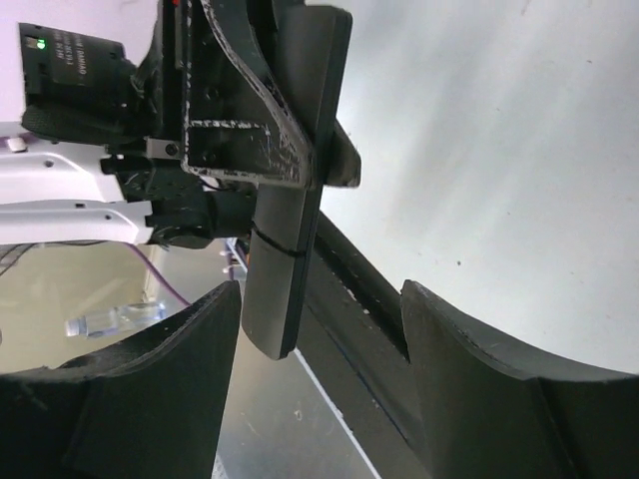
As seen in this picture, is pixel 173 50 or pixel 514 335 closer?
pixel 173 50

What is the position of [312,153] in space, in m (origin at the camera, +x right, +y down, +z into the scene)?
(-0.005, -0.034, 0.148)

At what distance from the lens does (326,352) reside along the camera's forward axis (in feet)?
1.434

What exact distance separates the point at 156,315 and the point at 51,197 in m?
0.600

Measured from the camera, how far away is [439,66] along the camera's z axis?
12.38 inches

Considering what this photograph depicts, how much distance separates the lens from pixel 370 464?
0.395m

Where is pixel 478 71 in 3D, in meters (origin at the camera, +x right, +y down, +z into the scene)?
(0.116, -0.128, 0.289)

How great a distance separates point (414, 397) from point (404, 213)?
0.543 feet

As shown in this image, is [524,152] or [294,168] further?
[524,152]

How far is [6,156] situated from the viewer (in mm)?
280

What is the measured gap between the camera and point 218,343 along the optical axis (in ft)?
0.382

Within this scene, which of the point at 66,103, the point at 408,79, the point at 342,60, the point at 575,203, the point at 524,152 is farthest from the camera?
the point at 408,79

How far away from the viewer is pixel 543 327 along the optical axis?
265mm

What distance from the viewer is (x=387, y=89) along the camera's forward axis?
357 mm

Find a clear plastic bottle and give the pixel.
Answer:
[105,319]

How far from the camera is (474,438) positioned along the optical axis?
78 mm

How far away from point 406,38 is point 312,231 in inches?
10.02

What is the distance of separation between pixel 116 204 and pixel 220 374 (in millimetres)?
349
